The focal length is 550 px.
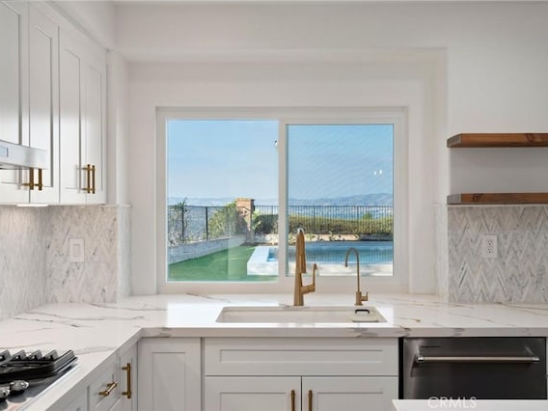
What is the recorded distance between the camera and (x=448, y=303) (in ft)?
9.32

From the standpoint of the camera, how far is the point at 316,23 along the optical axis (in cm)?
286

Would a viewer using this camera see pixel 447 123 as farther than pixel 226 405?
Yes

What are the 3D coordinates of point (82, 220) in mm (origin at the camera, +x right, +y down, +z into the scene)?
(-1010, 79, 2905)

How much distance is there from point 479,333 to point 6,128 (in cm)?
200

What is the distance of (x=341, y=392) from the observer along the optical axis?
237cm

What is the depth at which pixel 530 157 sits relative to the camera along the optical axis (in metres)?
2.82

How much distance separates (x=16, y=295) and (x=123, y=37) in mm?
1403

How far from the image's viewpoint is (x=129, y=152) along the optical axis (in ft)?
10.4

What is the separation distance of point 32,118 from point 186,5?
121 cm

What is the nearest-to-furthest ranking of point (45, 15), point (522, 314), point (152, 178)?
point (45, 15) < point (522, 314) < point (152, 178)

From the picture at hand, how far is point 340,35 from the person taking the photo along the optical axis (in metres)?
2.86

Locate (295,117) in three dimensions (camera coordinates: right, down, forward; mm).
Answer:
(127, -515, 3188)

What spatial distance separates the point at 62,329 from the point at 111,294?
61 cm

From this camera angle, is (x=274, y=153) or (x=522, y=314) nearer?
(x=522, y=314)

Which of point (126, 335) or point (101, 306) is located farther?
point (101, 306)

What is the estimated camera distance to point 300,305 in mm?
2836

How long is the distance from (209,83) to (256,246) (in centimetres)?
98

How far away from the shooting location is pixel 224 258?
10.6 ft

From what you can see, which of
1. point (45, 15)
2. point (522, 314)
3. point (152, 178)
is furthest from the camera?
point (152, 178)

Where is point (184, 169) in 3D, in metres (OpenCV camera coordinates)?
(-0.53, -0.21, 3.25)

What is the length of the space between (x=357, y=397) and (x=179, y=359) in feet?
2.59

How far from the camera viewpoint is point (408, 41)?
2854 mm
